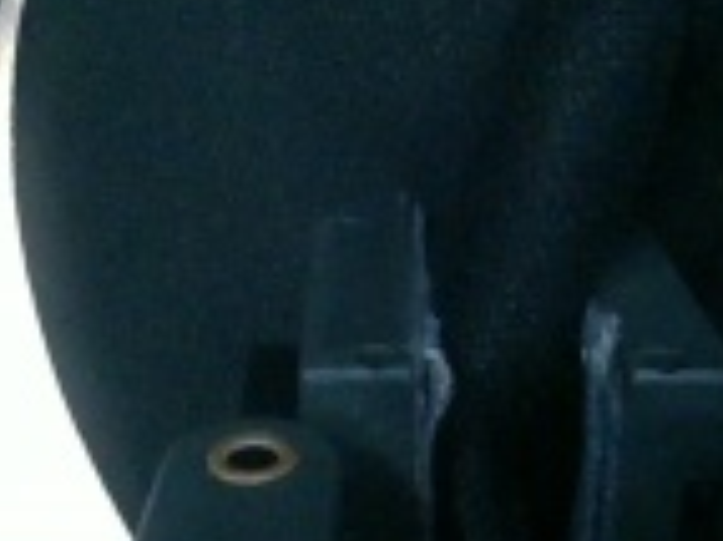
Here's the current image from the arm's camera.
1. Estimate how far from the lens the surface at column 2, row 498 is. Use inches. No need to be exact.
Roughly 14 inches.
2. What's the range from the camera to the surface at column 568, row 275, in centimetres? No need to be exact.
Roughly 9 centimetres.
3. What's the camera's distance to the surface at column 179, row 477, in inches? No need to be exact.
Roughly 3 inches.
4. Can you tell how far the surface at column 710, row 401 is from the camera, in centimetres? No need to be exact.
Roughly 8 centimetres.
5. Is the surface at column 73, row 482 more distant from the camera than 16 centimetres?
Yes.
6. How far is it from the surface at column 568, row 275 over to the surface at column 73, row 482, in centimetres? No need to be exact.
Roughly 31 centimetres.
